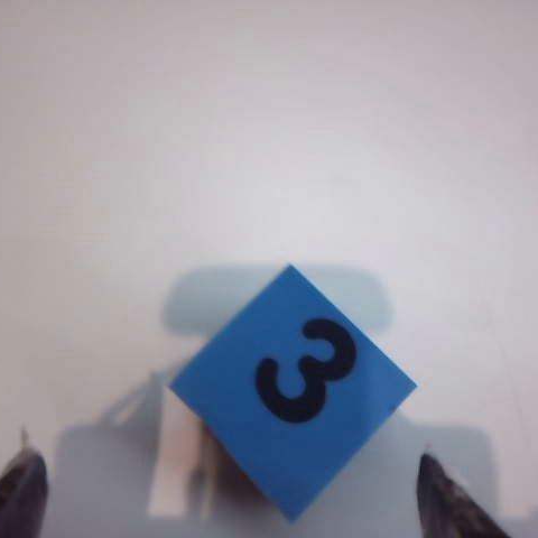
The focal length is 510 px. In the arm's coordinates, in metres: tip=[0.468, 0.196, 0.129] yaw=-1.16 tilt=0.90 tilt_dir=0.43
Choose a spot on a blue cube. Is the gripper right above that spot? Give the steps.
Blue cube: pixel (295, 389)
Where the gripper would land: (248, 462)
Error right in the picture: about 0.012 m
Error up in the picture: about 0.019 m
Picture right, in the arm's axes = (cos(yaw), sin(yaw)) = (cos(-1.16), sin(-1.16)) = (0.399, -0.917)
Picture up, in the arm's axes = (-sin(yaw), cos(yaw)) = (0.917, 0.399)
Move = error right * picture right + error up * picture up = 0.012 * (0.399, -0.917) + 0.019 * (0.917, 0.399) = (0.022, -0.003) m
New position = tip + move = (0.468, 0.196) + (0.022, -0.003) = (0.490, 0.193) m
Length of the move = sqrt(0.022^2 + (-0.003)^2) = 0.022 m
Lined up (within 0.02 m)? 0.022 >= 0.02, so no
